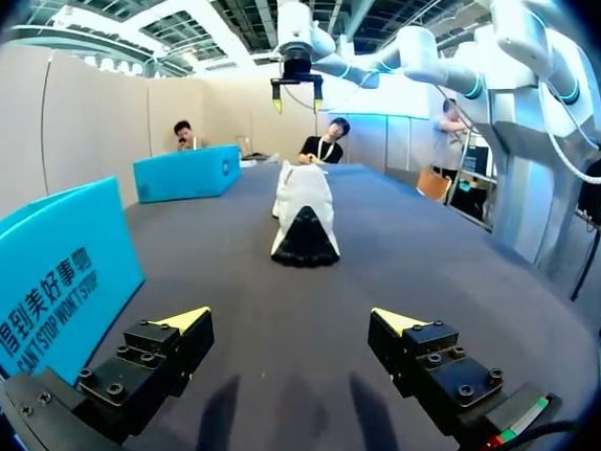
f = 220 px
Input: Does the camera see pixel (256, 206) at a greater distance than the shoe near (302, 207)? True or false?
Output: true
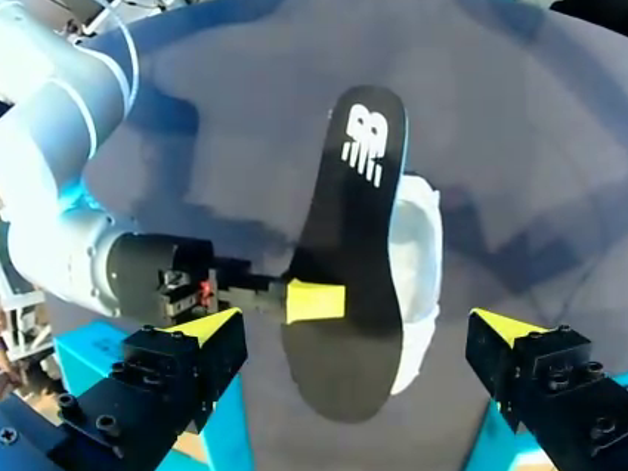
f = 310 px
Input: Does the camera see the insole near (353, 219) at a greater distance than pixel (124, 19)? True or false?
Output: false
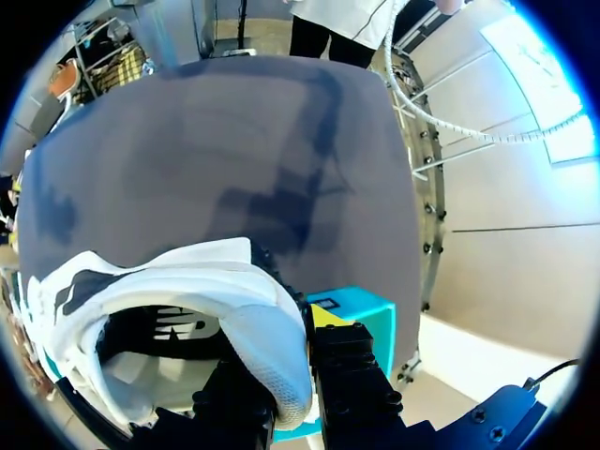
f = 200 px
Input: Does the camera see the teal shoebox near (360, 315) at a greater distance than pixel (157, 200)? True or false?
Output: false
